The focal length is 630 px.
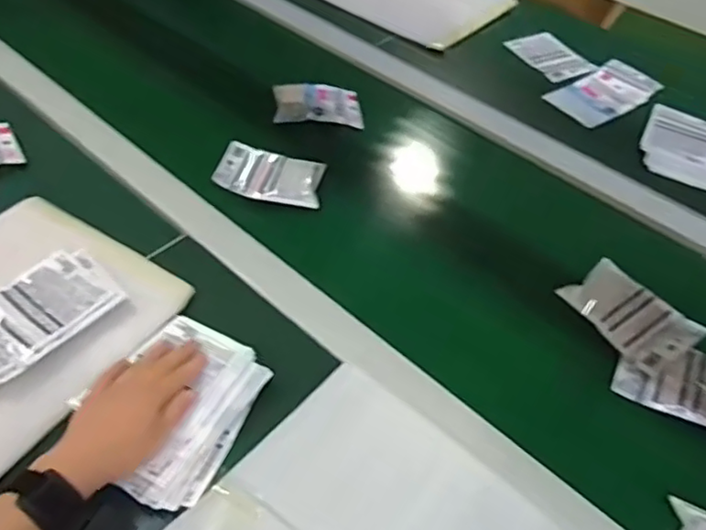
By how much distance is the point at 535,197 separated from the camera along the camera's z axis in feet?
2.730

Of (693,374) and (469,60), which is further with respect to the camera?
(469,60)

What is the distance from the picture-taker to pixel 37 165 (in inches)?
31.85

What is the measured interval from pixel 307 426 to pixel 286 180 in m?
0.338

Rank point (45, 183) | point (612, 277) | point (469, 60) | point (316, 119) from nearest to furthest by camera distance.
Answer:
point (612, 277)
point (45, 183)
point (316, 119)
point (469, 60)

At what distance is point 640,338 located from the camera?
698 millimetres

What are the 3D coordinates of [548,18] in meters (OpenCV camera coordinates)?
(0.373, -0.471, 1.207)

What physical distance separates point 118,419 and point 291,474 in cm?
15.9

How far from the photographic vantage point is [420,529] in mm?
558

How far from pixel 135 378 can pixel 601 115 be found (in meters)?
0.780

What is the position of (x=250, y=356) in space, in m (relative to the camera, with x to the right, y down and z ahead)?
(-0.101, 0.089, 0.617)

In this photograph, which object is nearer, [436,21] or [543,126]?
[543,126]

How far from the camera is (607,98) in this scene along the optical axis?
100.4 centimetres

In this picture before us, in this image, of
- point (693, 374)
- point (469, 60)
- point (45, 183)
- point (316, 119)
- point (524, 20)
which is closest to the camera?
point (693, 374)

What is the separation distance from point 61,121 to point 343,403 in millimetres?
797

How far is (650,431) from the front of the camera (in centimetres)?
76.4

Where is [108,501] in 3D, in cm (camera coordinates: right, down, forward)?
(-19.0, 18.3, 49.1)

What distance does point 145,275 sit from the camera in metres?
0.684

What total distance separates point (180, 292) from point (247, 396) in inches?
6.04

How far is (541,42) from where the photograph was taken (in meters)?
1.111

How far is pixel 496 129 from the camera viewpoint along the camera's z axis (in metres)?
0.927

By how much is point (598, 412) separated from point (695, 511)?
0.234 metres

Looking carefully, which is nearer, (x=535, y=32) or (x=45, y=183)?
(x=45, y=183)
